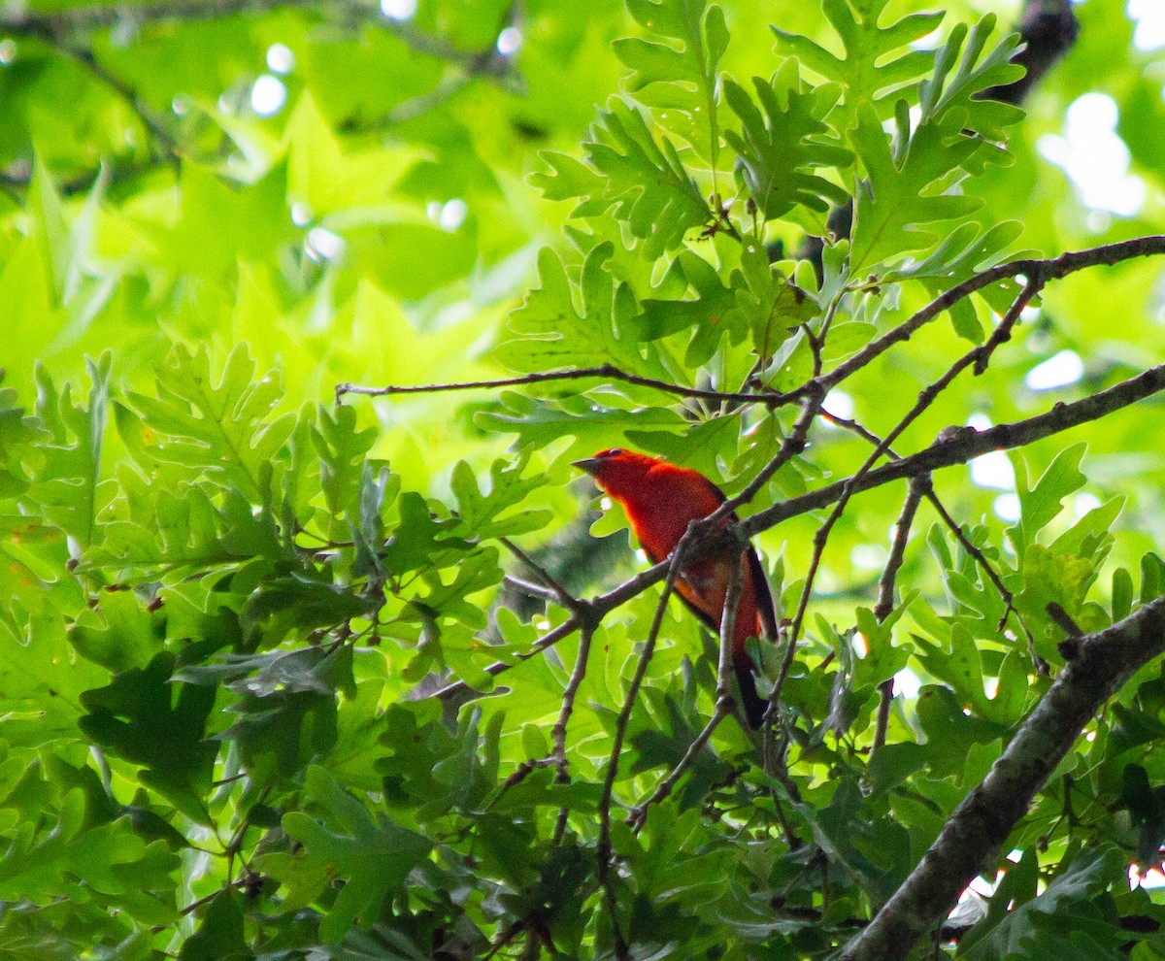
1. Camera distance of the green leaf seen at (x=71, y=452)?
34.5 inches
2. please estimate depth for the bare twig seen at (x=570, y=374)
33.9 inches
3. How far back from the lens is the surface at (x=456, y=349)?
50.8 inches
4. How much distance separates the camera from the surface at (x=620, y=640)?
36.5 inches
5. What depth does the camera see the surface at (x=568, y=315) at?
35.1 inches
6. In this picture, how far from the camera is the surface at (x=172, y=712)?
32.5 inches
